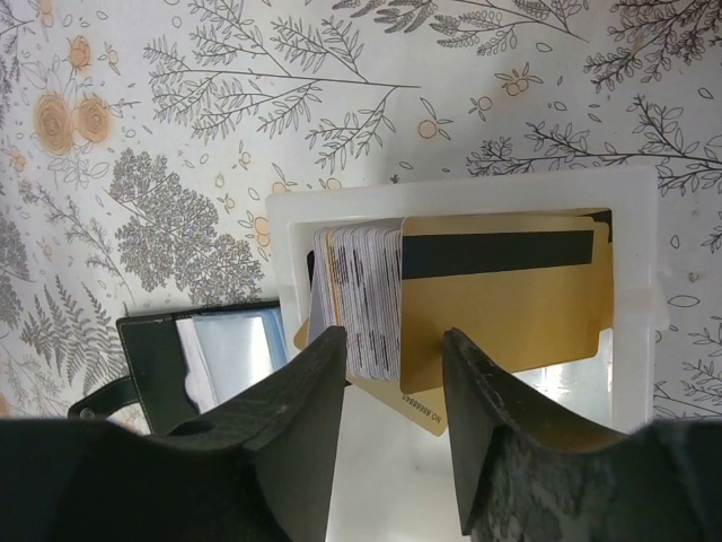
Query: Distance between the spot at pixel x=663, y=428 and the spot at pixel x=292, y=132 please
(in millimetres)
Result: 239 millimetres.
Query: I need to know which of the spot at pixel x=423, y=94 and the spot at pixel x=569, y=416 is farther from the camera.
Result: The spot at pixel x=423, y=94.
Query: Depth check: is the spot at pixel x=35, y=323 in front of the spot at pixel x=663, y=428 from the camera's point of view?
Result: No.
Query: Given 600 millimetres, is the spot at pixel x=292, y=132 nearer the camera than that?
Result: Yes.
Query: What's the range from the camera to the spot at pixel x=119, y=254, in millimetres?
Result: 337 millimetres.
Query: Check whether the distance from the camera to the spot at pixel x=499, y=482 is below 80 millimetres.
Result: Yes.
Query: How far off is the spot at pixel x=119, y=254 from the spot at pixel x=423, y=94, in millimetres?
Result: 235 millimetres.
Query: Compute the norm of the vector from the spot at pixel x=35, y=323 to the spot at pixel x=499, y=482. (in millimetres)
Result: 442 millimetres.
